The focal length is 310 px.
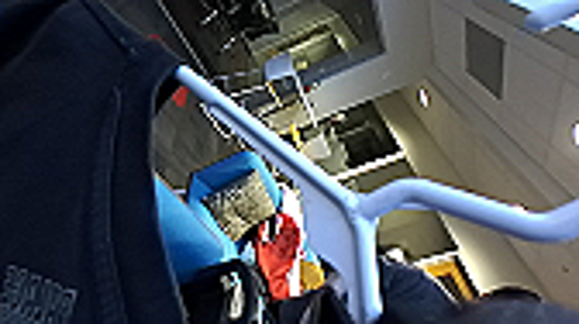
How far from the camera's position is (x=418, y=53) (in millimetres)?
3764

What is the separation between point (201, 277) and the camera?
2.789 feet

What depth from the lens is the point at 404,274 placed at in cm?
92.0

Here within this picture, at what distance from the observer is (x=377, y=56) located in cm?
371.9

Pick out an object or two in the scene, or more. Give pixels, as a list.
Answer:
- white hanger [346, 215]

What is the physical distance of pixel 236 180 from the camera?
5.431 ft

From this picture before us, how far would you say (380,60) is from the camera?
375.9 cm

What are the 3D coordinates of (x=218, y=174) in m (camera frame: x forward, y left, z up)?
(1.617, 0.348, -0.018)

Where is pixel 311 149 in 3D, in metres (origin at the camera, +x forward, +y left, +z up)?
(3.793, -0.325, 0.253)

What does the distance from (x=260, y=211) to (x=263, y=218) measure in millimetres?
51

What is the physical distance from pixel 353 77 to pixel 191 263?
3.49m

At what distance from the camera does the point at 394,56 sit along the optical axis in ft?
12.33

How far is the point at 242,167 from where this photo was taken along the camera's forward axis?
1655 millimetres
